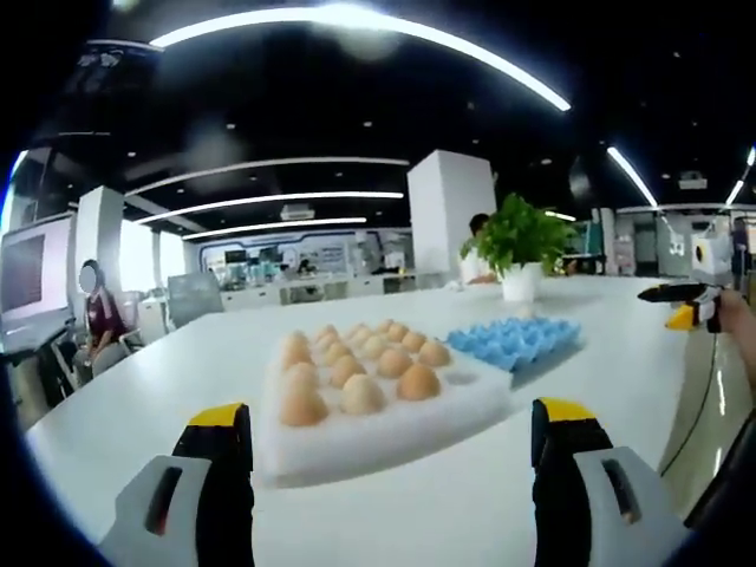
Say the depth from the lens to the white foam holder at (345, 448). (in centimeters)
16.2 centimeters or so.

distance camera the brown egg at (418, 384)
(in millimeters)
The camera is 209 millimeters from the brown egg at (418, 384).

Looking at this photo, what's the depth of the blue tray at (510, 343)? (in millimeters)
Maybe 311 millimeters.

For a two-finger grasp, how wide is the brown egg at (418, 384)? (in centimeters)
Around 3.8 centimeters, I'd say.

